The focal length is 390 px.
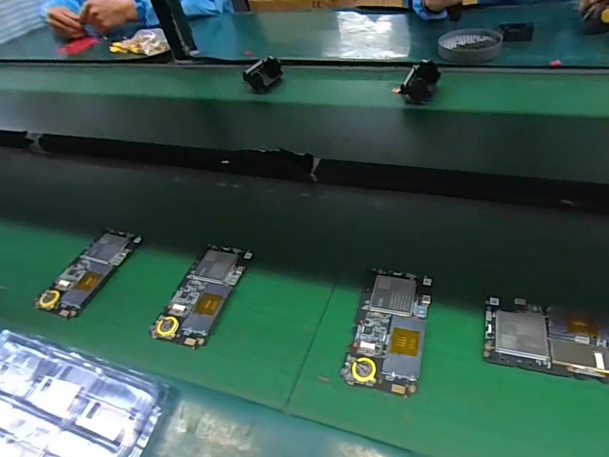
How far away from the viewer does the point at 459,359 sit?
0.334 metres

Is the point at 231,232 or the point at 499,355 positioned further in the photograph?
the point at 231,232

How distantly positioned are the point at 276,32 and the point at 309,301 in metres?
1.084

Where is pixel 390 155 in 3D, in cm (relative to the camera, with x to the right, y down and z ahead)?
(14.9, -12.5, 67.0)

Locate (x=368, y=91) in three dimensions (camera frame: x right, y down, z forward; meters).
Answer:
(0.117, -0.250, 0.712)

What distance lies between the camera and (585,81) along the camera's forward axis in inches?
23.92

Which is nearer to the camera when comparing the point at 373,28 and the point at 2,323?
the point at 2,323

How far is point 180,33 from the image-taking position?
88.0cm

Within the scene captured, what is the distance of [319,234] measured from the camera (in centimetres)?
48.2

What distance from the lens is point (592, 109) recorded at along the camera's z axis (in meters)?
0.560

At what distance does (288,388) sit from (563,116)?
56.5cm

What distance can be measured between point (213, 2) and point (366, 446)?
127.2cm

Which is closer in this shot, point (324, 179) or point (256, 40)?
point (324, 179)

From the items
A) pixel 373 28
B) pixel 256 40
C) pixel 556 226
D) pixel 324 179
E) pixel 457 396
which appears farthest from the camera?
pixel 256 40

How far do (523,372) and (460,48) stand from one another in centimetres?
61.6

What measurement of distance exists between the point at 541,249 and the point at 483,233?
0.070m

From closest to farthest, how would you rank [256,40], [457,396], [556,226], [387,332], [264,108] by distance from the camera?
[457,396], [387,332], [556,226], [264,108], [256,40]

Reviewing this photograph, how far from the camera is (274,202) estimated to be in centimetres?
53.9

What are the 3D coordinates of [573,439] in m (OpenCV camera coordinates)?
(0.200, 0.157, 0.278)

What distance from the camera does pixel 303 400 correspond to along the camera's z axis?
34.2 cm

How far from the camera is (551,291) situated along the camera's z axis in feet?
1.467

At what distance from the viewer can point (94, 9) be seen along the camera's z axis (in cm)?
114.2

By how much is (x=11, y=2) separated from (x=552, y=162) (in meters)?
1.568
